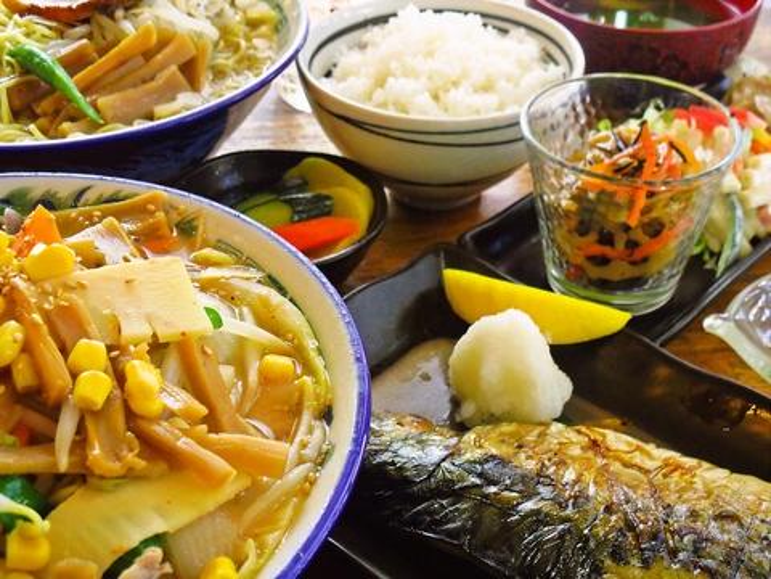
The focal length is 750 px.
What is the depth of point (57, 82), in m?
0.276
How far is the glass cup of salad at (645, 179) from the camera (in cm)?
28.4
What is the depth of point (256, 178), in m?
0.296
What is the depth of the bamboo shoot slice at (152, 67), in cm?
29.2
